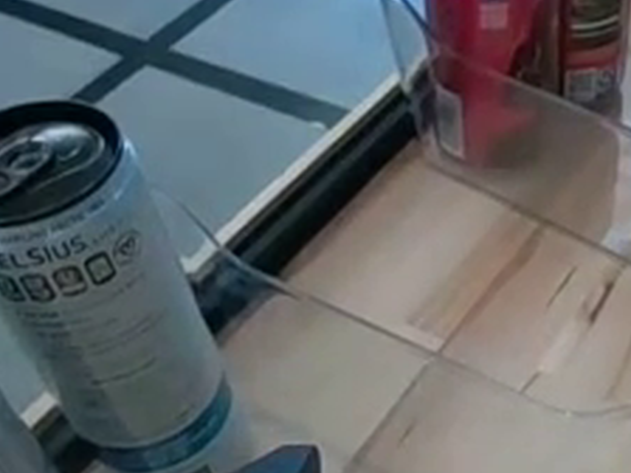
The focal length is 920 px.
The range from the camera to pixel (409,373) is 40.4 centimeters.
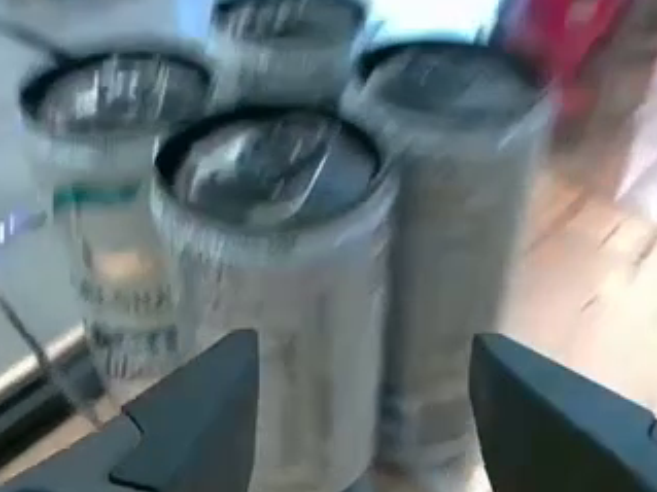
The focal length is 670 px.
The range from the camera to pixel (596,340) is 32.2 centimeters.
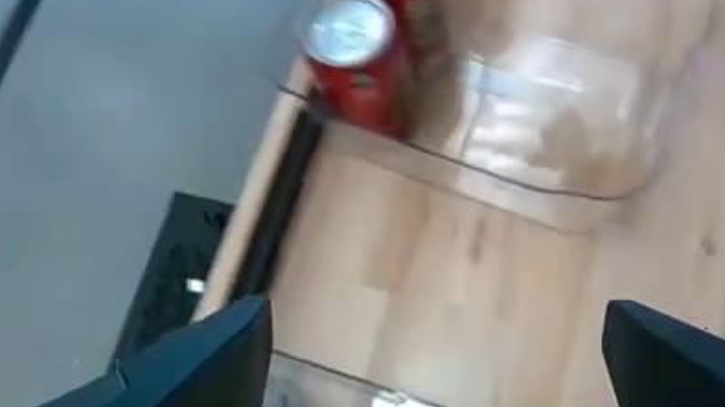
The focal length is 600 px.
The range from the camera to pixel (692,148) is 42.6 centimeters.
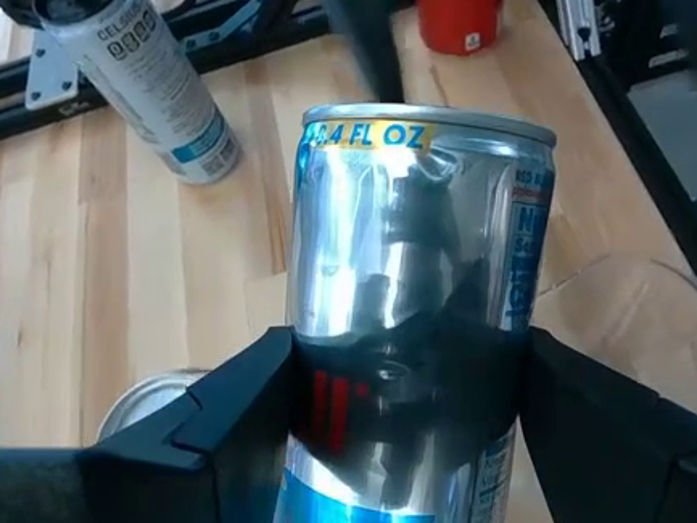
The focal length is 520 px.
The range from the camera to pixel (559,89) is 37.7 centimeters.
